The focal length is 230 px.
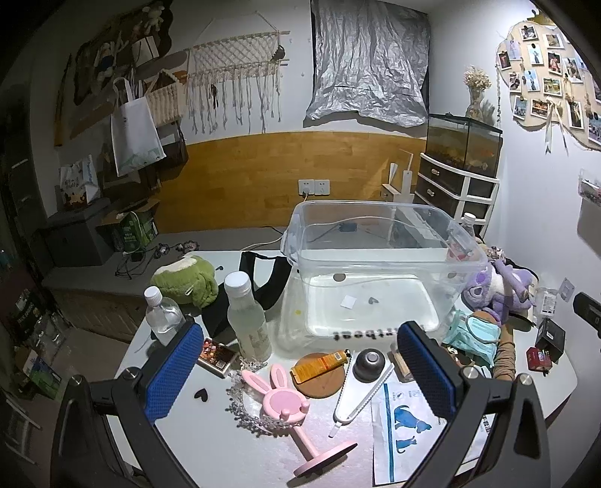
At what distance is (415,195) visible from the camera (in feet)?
3.183

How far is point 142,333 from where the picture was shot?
0.463 metres

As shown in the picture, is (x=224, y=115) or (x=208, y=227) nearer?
(x=224, y=115)

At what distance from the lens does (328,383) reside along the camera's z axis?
1.210 feet

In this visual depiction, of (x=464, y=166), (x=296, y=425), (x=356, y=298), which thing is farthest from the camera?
(x=464, y=166)

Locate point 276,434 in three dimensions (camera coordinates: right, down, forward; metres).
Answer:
(-0.036, 0.289, 0.294)

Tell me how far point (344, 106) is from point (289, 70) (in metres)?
0.346

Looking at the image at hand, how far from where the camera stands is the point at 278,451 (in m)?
0.269

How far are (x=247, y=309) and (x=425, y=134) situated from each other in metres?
1.294

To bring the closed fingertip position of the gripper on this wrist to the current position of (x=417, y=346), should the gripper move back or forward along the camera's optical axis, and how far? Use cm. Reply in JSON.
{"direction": "back", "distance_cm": 4.5}

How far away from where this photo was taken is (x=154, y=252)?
117.4 centimetres

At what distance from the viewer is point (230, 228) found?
1.366m

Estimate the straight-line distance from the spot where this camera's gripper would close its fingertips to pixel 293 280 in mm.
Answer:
499

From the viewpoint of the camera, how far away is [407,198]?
3.363 feet

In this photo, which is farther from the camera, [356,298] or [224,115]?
[224,115]

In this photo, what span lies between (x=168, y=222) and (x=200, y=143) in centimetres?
57.3

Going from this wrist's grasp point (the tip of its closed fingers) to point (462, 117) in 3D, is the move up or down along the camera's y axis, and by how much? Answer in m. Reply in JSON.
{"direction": "up", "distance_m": 0.523}

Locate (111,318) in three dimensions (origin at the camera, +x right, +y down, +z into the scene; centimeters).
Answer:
(-112.5, 36.4, 101.3)

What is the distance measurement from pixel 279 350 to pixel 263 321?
10.7cm

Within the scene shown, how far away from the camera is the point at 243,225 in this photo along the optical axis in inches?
53.38

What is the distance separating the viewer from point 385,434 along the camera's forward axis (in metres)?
0.279

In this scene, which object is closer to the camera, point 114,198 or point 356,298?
point 356,298

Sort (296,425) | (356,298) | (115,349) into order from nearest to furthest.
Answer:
(296,425)
(356,298)
(115,349)

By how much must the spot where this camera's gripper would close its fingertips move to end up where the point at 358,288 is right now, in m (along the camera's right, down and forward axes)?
(0.103, 0.019, 0.257)

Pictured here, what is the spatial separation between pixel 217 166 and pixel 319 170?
565 mm

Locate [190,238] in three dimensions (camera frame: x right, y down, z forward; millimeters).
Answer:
(-659, -118, 1294)

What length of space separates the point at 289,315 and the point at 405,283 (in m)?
0.271
